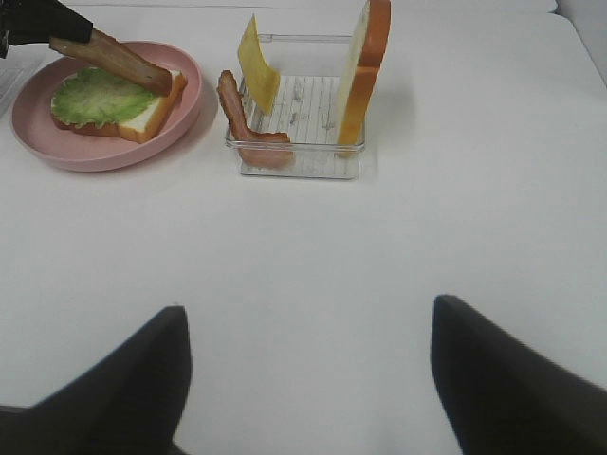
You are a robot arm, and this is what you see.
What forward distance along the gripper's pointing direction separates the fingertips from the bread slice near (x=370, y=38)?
Something like 32.4 centimetres.
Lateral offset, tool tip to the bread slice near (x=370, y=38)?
I'd say 6.2 centimetres to the right.
